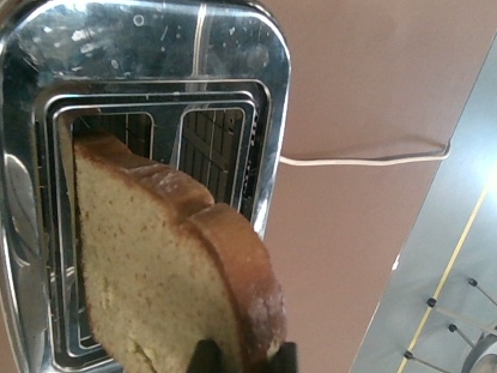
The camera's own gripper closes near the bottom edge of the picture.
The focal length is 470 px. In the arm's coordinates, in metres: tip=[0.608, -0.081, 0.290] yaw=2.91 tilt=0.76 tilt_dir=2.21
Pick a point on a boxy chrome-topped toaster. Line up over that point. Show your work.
Boxy chrome-topped toaster: pixel (67, 40)
Where the gripper would land: (42, 113)
Offset right in the picture ~ -0.009 m (measured parallel to the ground, though from here the point appears right of the landing spot)
Offset up in the picture ~ 0.094 m
Picture right, in the arm's axes = (cos(yaw), sin(yaw)) = (cos(2.91), sin(2.91)) = (-0.973, 0.230)
Picture up, in the arm's axes = (-sin(yaw), cos(yaw)) = (-0.230, -0.973)
Move = offset right * picture right + offset up * picture up = -0.009 * (-0.973, 0.230) + 0.094 * (-0.230, -0.973) = (-0.013, -0.094) m
Goal = tip + move = (0.608, -0.081) + (-0.013, -0.094) = (0.595, -0.175) m
Length of the move = sqrt((-0.013)**2 + (-0.094)**2) = 0.095 m
Already lined up (within 0.02 m)? 0.095 >= 0.02, so no
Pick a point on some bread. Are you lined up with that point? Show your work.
Bread: pixel (176, 268)
Where the gripper would land: (42, 113)
Offset right in the picture ~ -0.008 m (measured parallel to the ground, though from here the point appears right of the landing spot)
Offset up in the picture ~ 0.029 m (measured parallel to the ground, though from here the point appears below the landing spot)
Picture right, in the arm's axes = (cos(yaw), sin(yaw)) = (cos(2.91), sin(2.91)) = (-0.973, 0.230)
Picture up, in the arm's axes = (-sin(yaw), cos(yaw)) = (-0.230, -0.973)
Move = offset right * picture right + offset up * picture up = -0.008 * (-0.973, 0.230) + 0.029 * (-0.230, -0.973) = (0.001, -0.030) m
Goal = tip + move = (0.608, -0.081) + (0.001, -0.030) = (0.609, -0.111) m
Length of the move = sqrt(0.001**2 + (-0.030)**2) = 0.030 m
Lined up (within 0.02 m)? 0.030 >= 0.02, so no
